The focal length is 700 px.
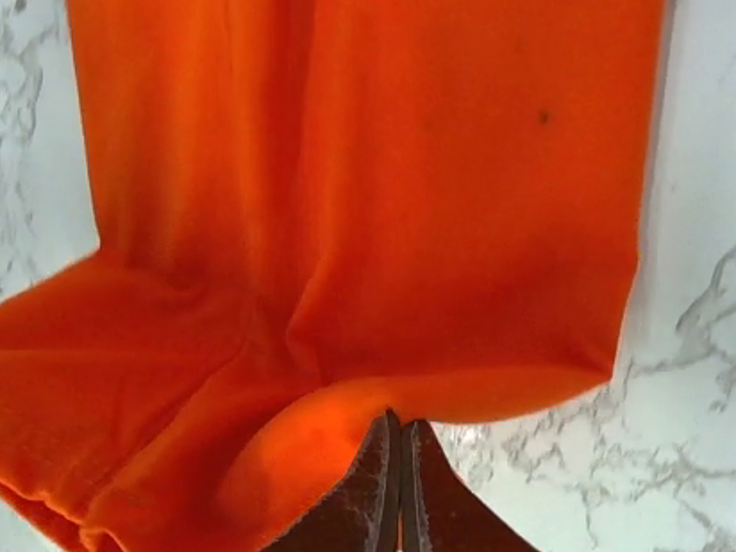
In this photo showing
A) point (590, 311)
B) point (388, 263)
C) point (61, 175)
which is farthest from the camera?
point (61, 175)

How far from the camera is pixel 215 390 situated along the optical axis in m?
0.228

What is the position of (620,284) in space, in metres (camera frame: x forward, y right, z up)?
(0.200, 0.074, -0.003)

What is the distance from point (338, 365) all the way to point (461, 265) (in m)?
0.057

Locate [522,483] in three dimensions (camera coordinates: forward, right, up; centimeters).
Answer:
(23.3, 5.3, -7.1)

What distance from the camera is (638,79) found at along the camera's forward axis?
0.614ft

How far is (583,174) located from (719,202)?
37 millimetres

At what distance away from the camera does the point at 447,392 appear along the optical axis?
0.679ft

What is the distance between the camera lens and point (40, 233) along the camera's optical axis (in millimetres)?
316

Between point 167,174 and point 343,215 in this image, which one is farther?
point 167,174

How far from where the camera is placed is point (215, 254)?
0.262m

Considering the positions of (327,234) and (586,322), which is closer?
(586,322)

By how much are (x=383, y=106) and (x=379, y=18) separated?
0.025 metres

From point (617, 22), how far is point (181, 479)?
17.3cm

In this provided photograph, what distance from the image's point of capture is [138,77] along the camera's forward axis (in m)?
0.262

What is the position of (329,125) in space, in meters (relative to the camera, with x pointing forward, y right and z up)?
(0.229, -0.012, 0.047)

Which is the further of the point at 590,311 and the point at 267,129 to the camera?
the point at 267,129

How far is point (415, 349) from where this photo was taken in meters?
0.230

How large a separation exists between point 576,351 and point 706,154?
2.59 inches

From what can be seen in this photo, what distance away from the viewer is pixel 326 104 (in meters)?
0.228

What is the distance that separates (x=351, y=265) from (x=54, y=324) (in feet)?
0.333

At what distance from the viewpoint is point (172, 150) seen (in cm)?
26.2

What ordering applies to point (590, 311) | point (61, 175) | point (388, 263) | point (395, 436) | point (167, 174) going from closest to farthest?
point (395, 436) < point (590, 311) < point (388, 263) < point (167, 174) < point (61, 175)
